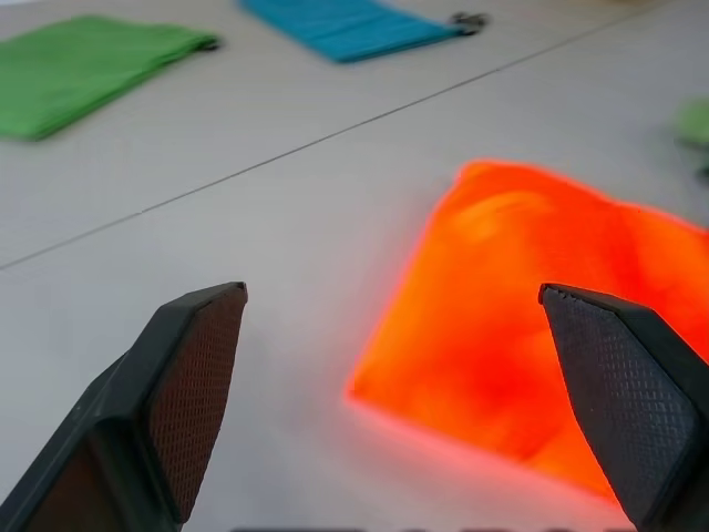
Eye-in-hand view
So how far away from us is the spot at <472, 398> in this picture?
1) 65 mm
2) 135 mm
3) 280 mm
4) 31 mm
2
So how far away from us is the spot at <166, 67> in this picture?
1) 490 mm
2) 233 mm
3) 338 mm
3
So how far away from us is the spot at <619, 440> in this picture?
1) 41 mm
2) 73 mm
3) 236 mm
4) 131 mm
2
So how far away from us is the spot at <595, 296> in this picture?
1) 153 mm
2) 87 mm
2
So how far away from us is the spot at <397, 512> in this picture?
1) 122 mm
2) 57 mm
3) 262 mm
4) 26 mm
1
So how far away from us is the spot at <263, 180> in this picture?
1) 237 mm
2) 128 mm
1
